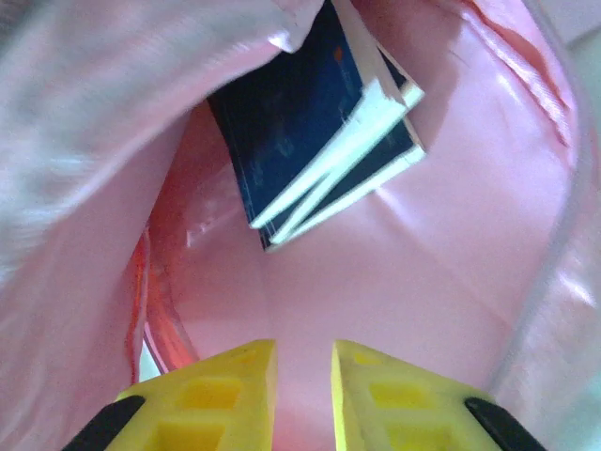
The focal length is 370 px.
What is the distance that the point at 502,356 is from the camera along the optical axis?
19.2 centimetres

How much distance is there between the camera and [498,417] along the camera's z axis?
0.192 feet

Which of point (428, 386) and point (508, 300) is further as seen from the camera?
point (508, 300)

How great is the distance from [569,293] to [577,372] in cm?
3.7

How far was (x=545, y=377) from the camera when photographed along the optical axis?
0.180 meters

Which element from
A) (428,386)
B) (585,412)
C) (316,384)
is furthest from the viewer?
(316,384)

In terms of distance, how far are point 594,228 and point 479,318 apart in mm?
70

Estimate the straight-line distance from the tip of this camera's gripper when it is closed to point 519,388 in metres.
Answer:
0.153

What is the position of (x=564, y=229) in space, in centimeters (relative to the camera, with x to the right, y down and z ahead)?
(12.9, 0.2, 17.7)

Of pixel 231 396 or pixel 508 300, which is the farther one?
pixel 508 300

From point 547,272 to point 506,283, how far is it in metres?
0.020

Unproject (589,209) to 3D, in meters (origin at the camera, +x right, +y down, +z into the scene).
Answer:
(0.136, -0.008, 0.171)

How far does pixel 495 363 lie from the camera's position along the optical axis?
0.193 m

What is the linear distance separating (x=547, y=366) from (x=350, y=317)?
0.108m

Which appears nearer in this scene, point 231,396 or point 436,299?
point 231,396

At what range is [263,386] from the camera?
7.0cm

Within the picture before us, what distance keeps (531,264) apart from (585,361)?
0.049m

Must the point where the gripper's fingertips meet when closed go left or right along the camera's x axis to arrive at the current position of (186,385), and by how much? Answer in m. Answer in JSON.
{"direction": "left", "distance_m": 0.023}

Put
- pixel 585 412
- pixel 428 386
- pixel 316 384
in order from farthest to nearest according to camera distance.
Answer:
pixel 316 384 > pixel 585 412 > pixel 428 386

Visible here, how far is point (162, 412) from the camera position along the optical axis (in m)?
0.060

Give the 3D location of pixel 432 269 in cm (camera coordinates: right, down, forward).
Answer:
(7.8, 2.5, 21.4)

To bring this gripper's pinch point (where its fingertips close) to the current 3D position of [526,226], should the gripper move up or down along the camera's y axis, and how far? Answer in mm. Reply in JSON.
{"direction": "up", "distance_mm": 33}

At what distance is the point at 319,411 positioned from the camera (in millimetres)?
247

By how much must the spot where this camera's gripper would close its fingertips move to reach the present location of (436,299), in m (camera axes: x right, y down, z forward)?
(0.078, 0.009, 0.118)

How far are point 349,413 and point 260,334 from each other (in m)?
0.217

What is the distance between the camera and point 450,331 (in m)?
0.207

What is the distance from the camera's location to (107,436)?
0.178 feet
